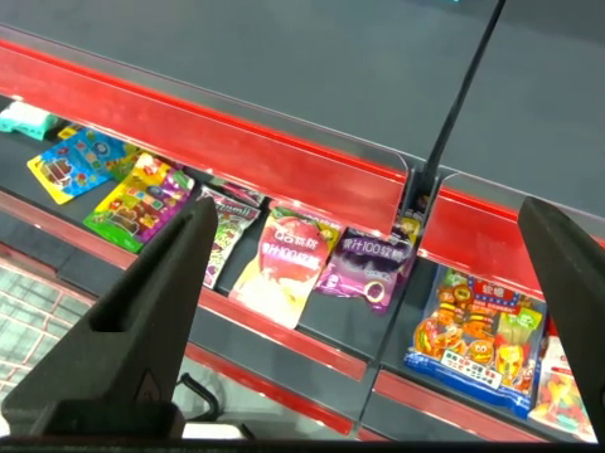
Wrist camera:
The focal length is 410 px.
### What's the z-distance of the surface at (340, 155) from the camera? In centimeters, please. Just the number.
20.8

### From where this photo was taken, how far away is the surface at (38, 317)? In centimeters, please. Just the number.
117.2

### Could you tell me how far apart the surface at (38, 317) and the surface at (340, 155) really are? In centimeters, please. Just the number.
125.3

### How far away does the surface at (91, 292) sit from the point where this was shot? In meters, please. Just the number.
1.108

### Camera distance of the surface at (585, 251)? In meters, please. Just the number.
0.093

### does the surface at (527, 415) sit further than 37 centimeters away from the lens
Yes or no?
Yes.

